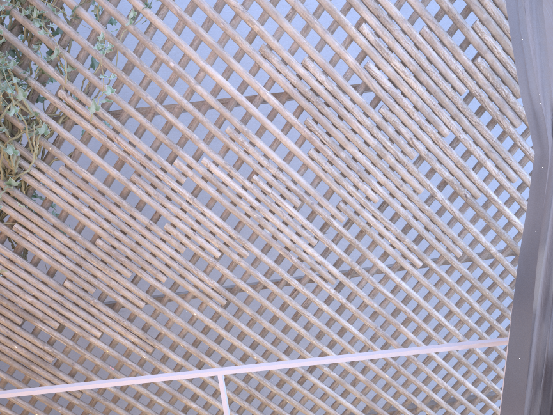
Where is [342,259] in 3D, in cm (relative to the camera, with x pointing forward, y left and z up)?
(254, -31, -23)

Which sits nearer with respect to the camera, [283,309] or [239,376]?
[283,309]

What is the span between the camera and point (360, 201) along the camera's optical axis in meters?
2.54

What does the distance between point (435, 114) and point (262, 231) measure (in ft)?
2.91

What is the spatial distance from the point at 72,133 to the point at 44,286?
156cm

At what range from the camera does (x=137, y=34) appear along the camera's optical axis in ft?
7.91

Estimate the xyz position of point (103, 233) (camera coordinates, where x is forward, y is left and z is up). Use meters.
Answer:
(2.42, 0.75, -0.11)

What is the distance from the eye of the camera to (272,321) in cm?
257

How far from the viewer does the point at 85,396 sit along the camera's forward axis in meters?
3.84

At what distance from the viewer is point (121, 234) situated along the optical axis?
243cm

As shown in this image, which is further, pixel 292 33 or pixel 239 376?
pixel 239 376

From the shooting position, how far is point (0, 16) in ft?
7.38

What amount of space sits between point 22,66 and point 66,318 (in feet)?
3.26

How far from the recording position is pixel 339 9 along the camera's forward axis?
12.1 ft

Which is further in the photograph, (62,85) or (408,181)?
(408,181)

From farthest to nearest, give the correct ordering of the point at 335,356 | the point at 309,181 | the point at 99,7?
the point at 309,181
the point at 99,7
the point at 335,356

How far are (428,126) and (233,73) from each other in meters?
1.55

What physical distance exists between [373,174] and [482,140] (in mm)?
503

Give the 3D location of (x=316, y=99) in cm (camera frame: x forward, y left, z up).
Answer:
(249, -17, 41)

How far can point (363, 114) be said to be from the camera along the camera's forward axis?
99.3 inches

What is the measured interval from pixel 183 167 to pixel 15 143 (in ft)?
2.17

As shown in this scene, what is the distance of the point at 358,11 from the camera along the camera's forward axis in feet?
8.22

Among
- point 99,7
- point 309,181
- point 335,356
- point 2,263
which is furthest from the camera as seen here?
point 309,181
